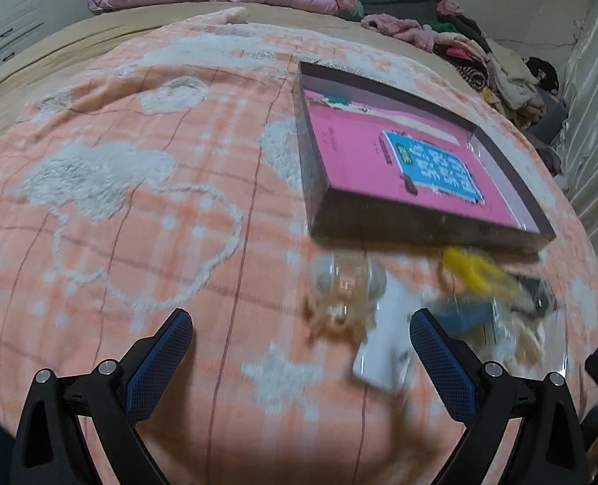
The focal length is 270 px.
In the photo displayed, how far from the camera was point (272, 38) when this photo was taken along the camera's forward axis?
42.8cm

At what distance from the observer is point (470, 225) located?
165mm

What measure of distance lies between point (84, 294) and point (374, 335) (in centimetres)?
16.0

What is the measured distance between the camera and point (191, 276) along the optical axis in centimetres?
13.2

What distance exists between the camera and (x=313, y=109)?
26.0 cm

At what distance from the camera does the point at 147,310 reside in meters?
0.12

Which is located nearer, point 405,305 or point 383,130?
point 405,305

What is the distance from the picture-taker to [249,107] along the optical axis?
0.23 meters

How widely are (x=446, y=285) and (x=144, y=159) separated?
0.791ft

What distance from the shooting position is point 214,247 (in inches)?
5.63

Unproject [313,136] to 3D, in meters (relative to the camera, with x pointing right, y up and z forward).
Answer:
(0.009, 0.070, 0.167)

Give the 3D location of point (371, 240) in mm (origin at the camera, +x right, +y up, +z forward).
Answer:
(49, 2, 174)

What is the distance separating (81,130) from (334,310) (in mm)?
272

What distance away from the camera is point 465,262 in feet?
0.47

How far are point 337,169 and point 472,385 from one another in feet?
0.60

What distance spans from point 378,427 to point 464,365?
77 millimetres

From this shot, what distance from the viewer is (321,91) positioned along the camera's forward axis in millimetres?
291

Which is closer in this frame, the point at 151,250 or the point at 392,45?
the point at 151,250

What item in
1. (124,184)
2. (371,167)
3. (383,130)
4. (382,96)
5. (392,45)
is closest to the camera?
(124,184)

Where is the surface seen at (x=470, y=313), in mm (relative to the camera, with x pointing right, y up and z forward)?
(106, -44, 135)

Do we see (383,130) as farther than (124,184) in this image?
Yes

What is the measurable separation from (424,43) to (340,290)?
1556 millimetres

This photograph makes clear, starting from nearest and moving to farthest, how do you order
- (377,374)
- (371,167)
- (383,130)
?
(377,374) < (371,167) < (383,130)
